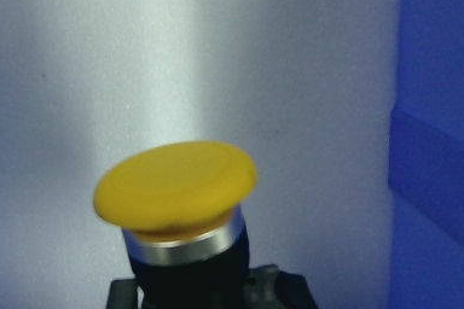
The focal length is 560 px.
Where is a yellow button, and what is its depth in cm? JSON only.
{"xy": [177, 187], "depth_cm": 13.6}
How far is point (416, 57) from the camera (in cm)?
20.3
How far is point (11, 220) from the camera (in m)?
0.23
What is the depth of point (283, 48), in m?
0.21
